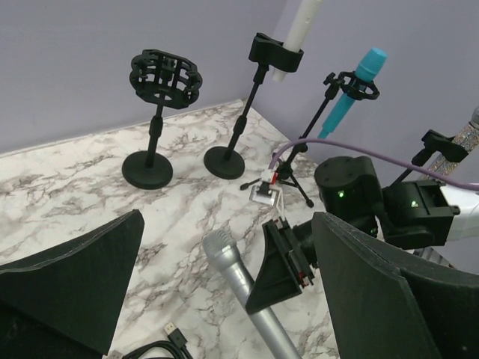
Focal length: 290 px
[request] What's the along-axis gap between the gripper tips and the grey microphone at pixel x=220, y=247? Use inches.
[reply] 4.4 inches
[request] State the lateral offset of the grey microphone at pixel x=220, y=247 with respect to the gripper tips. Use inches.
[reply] 0.9 inches left
